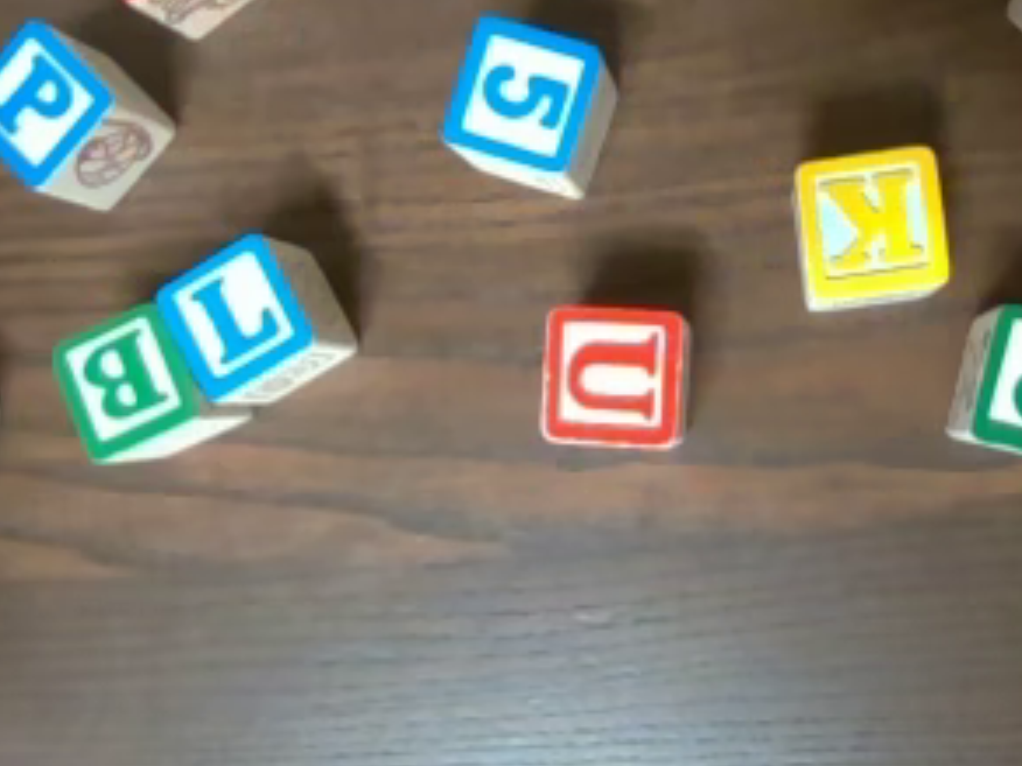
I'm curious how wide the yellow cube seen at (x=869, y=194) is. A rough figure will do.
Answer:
0.03 meters
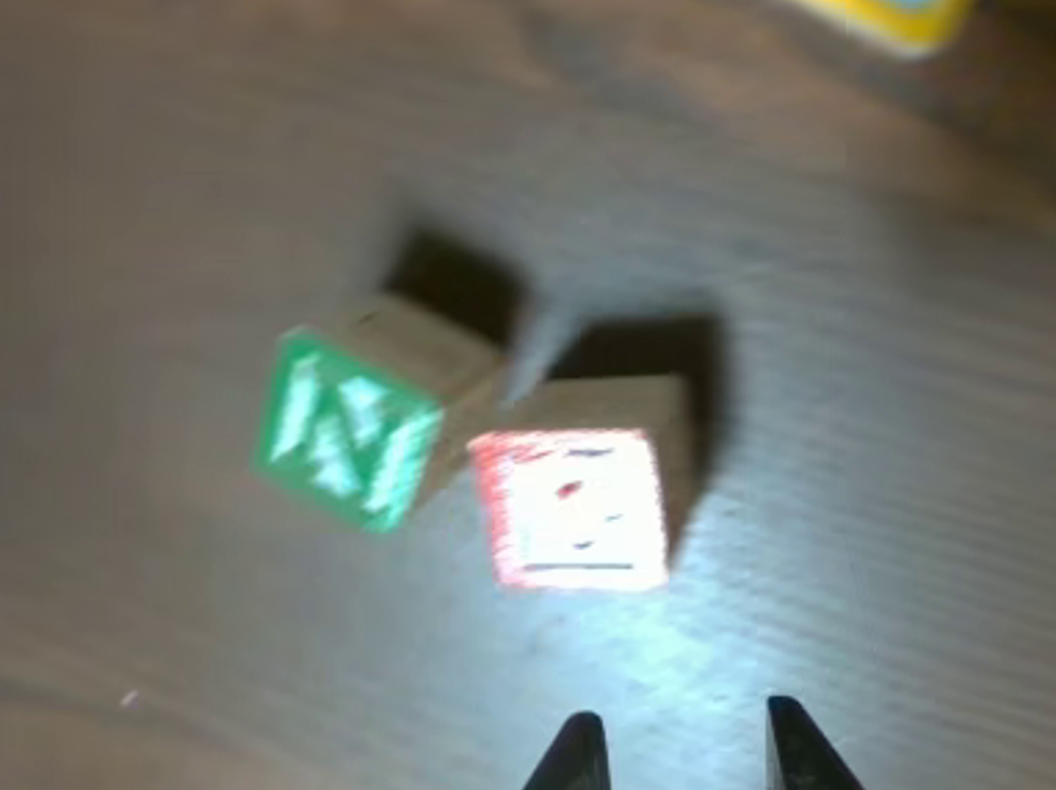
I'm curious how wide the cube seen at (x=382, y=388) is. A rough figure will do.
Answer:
0.04 meters
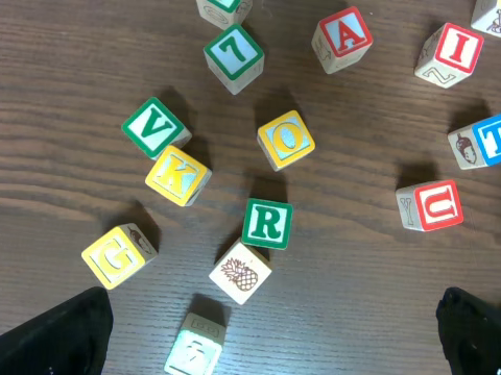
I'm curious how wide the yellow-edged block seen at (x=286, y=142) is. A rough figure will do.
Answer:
0.03 meters
